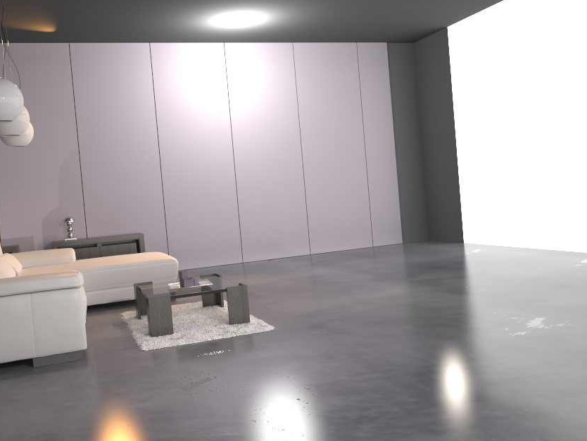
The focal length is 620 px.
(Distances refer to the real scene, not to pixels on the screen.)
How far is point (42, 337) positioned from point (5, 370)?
0.30 metres

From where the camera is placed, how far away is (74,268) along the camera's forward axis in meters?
5.53

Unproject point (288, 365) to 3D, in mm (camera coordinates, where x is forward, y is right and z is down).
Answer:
(3340, -29, 771)

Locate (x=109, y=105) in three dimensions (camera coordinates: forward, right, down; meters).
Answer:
(7.87, -2.35, -1.47)

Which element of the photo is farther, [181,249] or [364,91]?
[364,91]

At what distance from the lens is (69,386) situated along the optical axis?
326 centimetres

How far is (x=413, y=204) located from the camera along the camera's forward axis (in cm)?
948

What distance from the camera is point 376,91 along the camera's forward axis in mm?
9205

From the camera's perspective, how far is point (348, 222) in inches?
357

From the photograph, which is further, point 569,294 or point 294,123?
point 294,123

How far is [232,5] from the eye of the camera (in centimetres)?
679

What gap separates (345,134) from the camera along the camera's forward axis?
9.04 m

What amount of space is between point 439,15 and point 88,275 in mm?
5419

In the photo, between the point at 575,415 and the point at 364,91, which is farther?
the point at 364,91

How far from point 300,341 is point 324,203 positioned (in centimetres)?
520

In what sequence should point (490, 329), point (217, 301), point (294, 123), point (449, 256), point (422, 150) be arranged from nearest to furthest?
point (490, 329) < point (217, 301) < point (449, 256) < point (294, 123) < point (422, 150)

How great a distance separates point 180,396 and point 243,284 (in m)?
1.58

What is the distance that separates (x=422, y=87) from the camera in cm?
935

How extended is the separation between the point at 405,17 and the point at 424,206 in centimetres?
291

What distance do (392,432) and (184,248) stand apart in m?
6.19

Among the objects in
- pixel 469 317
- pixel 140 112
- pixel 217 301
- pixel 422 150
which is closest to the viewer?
pixel 469 317

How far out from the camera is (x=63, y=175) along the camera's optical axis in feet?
25.2

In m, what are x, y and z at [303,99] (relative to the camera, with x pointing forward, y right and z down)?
(8.80, 0.14, -1.71)
